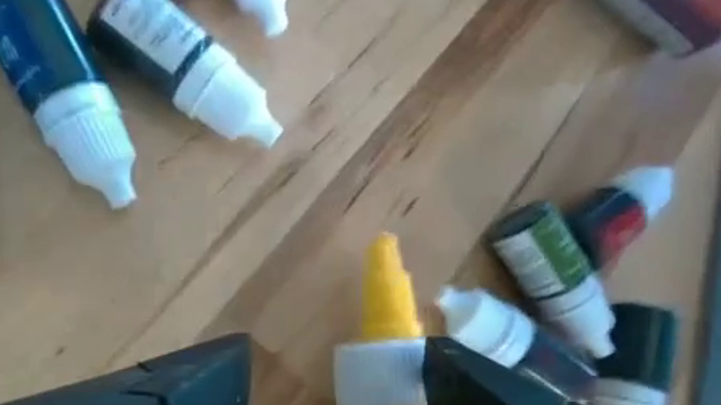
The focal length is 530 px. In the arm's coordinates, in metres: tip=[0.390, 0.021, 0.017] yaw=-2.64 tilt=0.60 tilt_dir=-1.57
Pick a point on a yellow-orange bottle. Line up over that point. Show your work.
Yellow-orange bottle: at (387, 399)
Going straight down, the gripper lands at: (304, 352)
Error right in the image ≈ 0.010 m
Error up in the image ≈ -0.010 m
Image right, in the arm's axes = (cos(yaw), sin(yaw)) = (cos(-2.64), sin(-2.64)) = (-0.877, -0.481)
Image up, in the arm's axes = (-sin(yaw), cos(yaw)) = (0.481, -0.877)
Move = error right × image right + error up × image up = 0.010 × (-0.877, -0.481) + (-0.010) × (0.481, -0.877) = (-0.014, 0.004) m
New position = tip + move = (0.390, 0.021) + (-0.014, 0.004) = (0.376, 0.025) m
Distance to move = √((-0.014)² + 0.004²) = 0.015 m
Lined up before moving (within 0.02 m)? 0.015 < 0.02, so yes
